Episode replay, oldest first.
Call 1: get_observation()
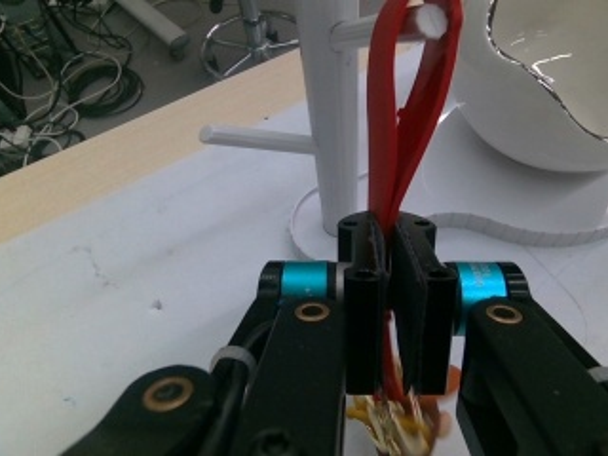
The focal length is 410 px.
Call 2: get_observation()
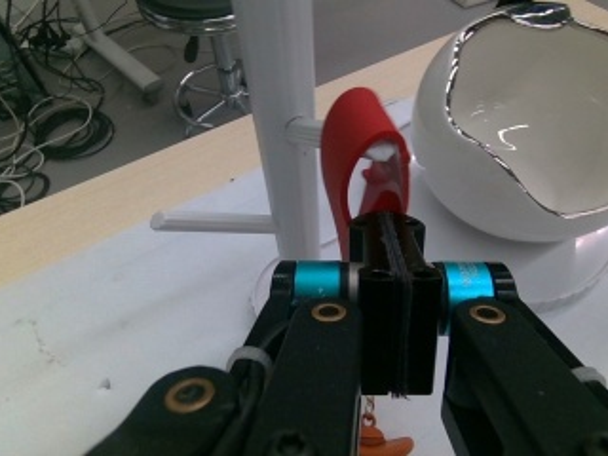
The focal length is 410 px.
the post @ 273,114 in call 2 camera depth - 4.8 in
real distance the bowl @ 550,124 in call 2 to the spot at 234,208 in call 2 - 8.4 in
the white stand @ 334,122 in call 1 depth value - 6.2 in
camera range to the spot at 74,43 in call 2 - 62.8 in
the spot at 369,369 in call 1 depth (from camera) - 3.1 in
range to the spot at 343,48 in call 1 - 4.9 in
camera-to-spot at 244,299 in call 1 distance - 9.1 in
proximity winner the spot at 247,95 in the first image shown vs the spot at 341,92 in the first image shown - The spot at 341,92 in the first image shown
